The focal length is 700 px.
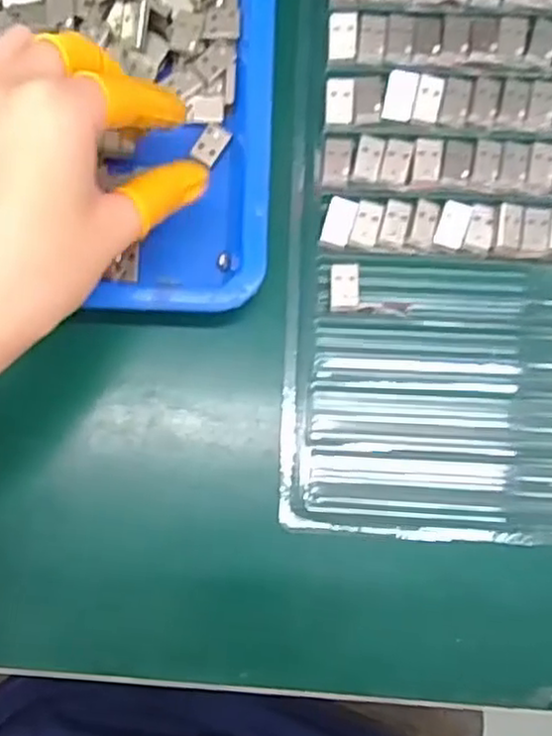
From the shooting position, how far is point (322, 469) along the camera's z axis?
1.010 ft

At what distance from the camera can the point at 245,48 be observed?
1.065 feet

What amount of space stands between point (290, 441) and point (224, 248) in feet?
0.301

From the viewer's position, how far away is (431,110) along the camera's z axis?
1.113ft

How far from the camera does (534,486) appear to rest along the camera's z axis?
31.8 cm

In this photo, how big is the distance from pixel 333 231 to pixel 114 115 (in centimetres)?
11.0

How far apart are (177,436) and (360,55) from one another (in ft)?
0.619

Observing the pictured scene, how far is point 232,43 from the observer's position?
0.330 metres

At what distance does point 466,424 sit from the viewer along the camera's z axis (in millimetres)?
323

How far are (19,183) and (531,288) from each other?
0.723 feet

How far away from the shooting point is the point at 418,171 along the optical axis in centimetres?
33.3

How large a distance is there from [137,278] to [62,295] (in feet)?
0.255

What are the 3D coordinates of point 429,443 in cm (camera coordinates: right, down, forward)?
(6.7, 3.5, 32.0)

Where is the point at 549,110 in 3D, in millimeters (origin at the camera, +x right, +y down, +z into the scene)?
(117, -110, 343)

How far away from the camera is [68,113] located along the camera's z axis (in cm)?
23.0

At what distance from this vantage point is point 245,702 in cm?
42.7

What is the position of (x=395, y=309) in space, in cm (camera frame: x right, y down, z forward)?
(5.1, -2.4, 32.2)

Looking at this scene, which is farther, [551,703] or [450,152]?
[450,152]

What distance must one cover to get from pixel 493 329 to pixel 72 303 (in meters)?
0.186
